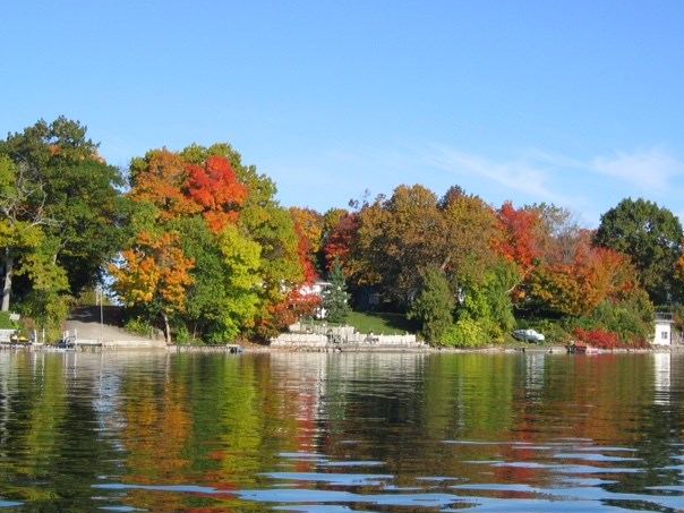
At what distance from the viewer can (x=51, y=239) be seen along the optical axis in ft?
223

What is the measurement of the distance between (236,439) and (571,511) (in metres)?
7.84

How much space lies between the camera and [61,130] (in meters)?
69.5

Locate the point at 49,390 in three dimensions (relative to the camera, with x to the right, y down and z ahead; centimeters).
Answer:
(-865, 395, 3007)

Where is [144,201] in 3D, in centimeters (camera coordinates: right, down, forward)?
(-1400, -393, 7209)

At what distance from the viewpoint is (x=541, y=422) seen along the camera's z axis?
23.0 metres

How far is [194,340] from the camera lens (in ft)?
240

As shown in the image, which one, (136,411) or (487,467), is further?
(136,411)

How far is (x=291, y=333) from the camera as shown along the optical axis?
79.3m

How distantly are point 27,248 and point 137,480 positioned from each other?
5652 centimetres

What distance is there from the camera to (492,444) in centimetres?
1878

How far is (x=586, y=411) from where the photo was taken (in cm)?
2610

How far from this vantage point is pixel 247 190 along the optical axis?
260 ft

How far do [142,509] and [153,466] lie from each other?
3.24 meters

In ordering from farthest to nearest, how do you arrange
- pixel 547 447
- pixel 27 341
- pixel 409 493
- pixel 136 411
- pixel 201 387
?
pixel 27 341 → pixel 201 387 → pixel 136 411 → pixel 547 447 → pixel 409 493

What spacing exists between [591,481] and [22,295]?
216 feet

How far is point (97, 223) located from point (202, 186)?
396 inches

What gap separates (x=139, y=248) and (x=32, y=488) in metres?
58.7

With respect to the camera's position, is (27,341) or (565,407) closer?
(565,407)

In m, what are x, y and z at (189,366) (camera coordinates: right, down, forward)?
(-7.11, 5.13, 47.52)

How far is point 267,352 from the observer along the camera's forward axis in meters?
69.7

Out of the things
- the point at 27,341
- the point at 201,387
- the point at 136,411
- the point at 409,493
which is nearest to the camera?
the point at 409,493

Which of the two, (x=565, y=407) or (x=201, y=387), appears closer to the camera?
(x=565, y=407)
